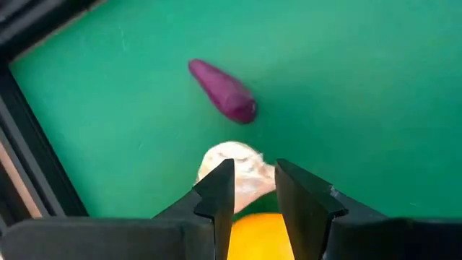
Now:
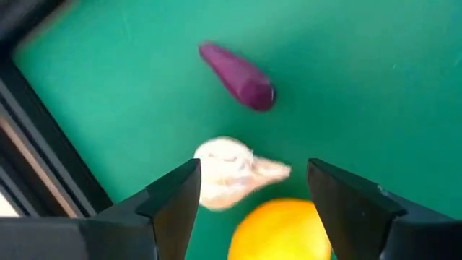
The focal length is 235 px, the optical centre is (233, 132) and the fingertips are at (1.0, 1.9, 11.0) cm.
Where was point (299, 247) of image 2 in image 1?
[275, 256]
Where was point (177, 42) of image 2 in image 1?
[170, 59]
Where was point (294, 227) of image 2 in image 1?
[271, 238]
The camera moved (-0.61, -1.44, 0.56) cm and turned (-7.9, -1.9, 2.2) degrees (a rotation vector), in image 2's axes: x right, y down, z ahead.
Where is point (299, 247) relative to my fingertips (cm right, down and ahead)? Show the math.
In image 1: (275, 256)
Lens distortion: small
Corrected for the turn = (275, 256) rotated by (7.9, 1.9, -2.2) degrees = (284, 216)
Disparity in y = 216 - 247 = -31 px
Pixels from centre = 216 - 132 = 84 px
Depth = (focal length * move down - pixels from centre * move ahead) / disparity = (235 * (-1.44) - 84 * 0.56) / (-31) = (-338.4 - 47.04) / (-31) = -385.44 / (-31) = 12.4 cm
Right of the camera = (x - centre x) * depth / focal length = (299 - 233) * 12.4 / 235 = 3.5 cm
Down from the camera = (y - centre y) * depth / focal length = (247 - 132) * 12.4 / 235 = 6.1 cm
Offset = (right, down, depth) - fingertips = (3.5, 6.1, 12.4) - (1.0, 1.9, 11.0) = (2.5, 4.2, 1.4) cm
Between the fingers? no
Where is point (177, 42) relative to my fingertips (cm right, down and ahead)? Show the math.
In image 1: (170, 59)
Lens distortion: small
Corrected for the turn = (170, 59) rotated by (7.9, 1.9, -2.2) degrees = (172, 25)
Disparity in y = 25 - 42 = -17 px
Pixels from centre = 25 - 132 = -107 px
Depth = (focal length * move down - pixels from centre * move ahead) / disparity = (235 * (-1.44) - (-107) * 0.56) / (-17) = (-338.4 - (-59.92)) / (-17) = -278.48 / (-17) = 16.4 cm
Right of the camera = (x - centre x) * depth / focal length = (177 - 233) * 16.4 / 235 = -3.9 cm
Down from the camera = (y - centre y) * depth / focal length = (42 - 132) * 16.4 / 235 = -6.3 cm
Offset = (right, down, depth) - fingertips = (-3.9, -6.3, 16.4) - (1.0, 1.9, 11.0) = (-4.9, -8.2, 5.4) cm
Between the fingers? no
